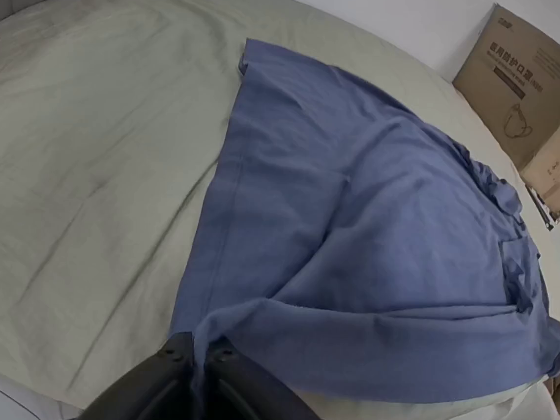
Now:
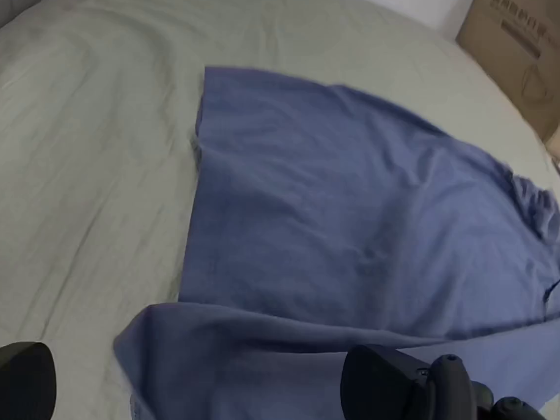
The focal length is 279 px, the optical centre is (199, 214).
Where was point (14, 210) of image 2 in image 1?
[113, 76]
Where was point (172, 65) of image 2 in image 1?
[223, 35]
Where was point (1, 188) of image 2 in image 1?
[102, 66]
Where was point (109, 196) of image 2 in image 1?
[184, 81]
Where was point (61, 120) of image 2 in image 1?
[146, 44]
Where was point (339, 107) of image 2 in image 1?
[333, 79]
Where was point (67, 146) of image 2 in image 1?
[153, 56]
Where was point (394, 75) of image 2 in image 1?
[380, 79]
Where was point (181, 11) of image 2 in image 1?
[227, 9]
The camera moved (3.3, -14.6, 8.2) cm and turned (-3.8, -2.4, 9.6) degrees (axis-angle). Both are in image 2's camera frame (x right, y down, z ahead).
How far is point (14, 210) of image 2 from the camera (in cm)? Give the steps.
Match in image 1: (113, 76)
Lens distortion: too large to triangulate
Depth by eye ~ 17.9 cm
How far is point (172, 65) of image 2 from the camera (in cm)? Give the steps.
Match in image 1: (223, 35)
Lens distortion: too large to triangulate
Depth by eye ~ 28.1 cm
